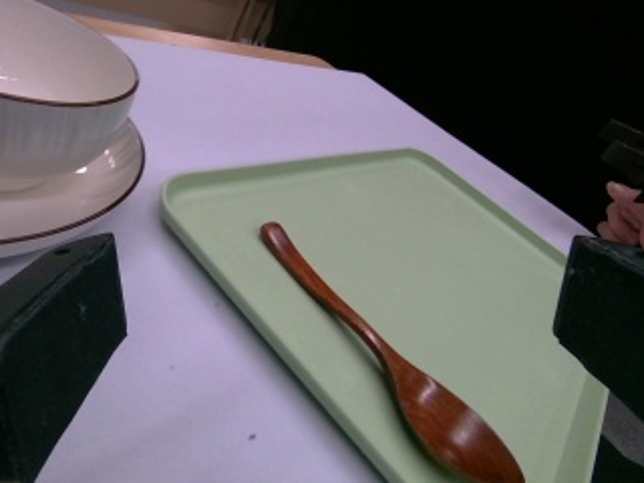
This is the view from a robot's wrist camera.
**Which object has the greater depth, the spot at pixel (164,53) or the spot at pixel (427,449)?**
spot at pixel (164,53)

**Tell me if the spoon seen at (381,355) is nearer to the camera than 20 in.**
Yes

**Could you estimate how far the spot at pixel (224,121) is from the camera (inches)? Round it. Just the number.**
15

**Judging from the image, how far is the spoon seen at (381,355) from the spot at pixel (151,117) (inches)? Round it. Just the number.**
10

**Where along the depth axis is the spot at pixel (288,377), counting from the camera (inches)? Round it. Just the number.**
8

